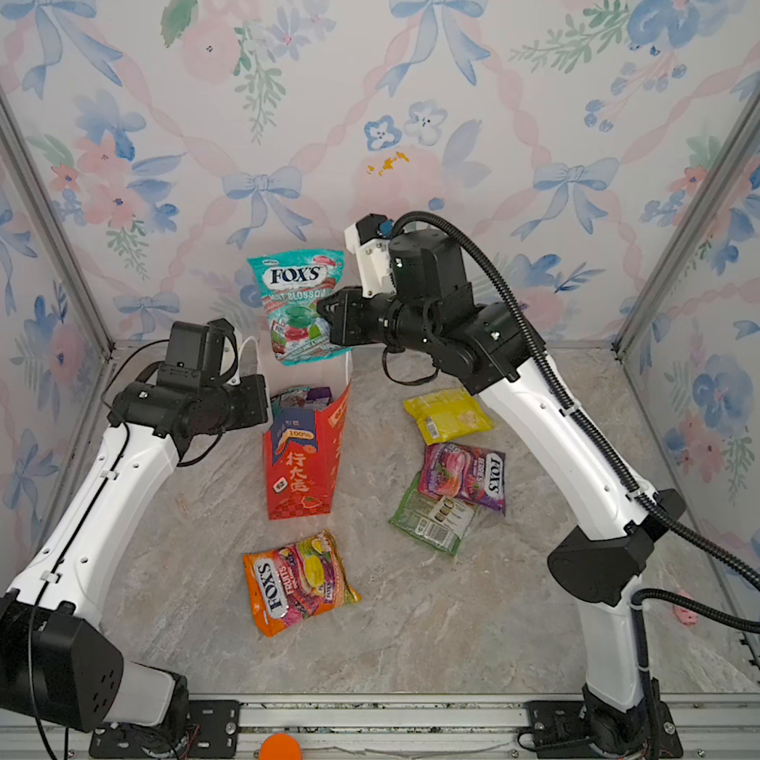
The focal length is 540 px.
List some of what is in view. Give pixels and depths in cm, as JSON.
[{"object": "orange round cap", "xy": [283, 753], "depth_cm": 65.3}, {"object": "aluminium front rail frame", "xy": [460, 756], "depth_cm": 73.7}]
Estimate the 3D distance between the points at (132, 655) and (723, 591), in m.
0.979
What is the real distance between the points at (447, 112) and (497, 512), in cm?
68.2
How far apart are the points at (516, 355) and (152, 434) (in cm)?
35.2
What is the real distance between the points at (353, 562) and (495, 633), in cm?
24.5
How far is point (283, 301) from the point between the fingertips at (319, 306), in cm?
6.0
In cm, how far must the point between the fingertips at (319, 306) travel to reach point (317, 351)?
7.0
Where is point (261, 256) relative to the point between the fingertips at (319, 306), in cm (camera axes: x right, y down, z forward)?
-8.0, -7.3, 2.8
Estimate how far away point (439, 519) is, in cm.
95.3
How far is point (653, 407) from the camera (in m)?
1.176
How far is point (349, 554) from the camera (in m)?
0.923
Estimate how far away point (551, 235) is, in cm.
105.6
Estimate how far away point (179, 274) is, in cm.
112.4
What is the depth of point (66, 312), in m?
1.113
